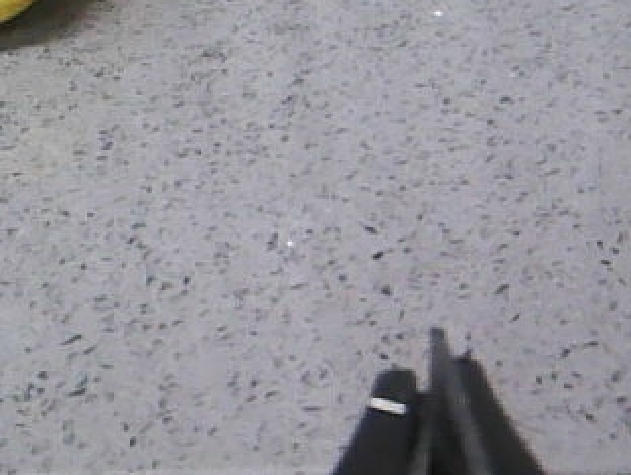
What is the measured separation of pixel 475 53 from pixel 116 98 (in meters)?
0.097

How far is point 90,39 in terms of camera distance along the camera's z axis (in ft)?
0.977

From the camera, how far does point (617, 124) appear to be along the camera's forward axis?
238 mm

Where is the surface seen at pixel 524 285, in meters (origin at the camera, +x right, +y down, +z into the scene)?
(0.042, 0.010, 0.199)

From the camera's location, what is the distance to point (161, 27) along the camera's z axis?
30.1 centimetres

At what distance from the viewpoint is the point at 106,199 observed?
236 millimetres

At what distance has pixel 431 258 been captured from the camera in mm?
208

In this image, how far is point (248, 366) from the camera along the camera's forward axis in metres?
0.192

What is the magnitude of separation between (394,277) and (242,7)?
0.133 meters

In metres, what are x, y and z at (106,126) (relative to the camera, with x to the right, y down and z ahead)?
(-0.053, -0.028, 0.261)

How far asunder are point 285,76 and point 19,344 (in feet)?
0.345

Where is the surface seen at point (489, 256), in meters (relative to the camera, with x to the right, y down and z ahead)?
(0.036, 0.004, 0.207)

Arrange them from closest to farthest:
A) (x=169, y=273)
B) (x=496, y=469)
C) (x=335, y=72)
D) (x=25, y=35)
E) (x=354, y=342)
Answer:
1. (x=496, y=469)
2. (x=354, y=342)
3. (x=169, y=273)
4. (x=335, y=72)
5. (x=25, y=35)

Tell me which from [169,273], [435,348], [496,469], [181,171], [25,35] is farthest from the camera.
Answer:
[25,35]

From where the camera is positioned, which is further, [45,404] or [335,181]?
[335,181]

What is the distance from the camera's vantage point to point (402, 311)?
19.8 centimetres

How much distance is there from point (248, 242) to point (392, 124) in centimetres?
5.3

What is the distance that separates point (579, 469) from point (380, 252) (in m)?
0.065

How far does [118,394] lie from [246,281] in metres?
0.035

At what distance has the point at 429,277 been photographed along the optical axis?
204 millimetres

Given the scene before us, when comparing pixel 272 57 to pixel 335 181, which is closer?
pixel 335 181

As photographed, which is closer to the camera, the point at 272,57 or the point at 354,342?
the point at 354,342

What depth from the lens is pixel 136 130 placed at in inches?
10.14
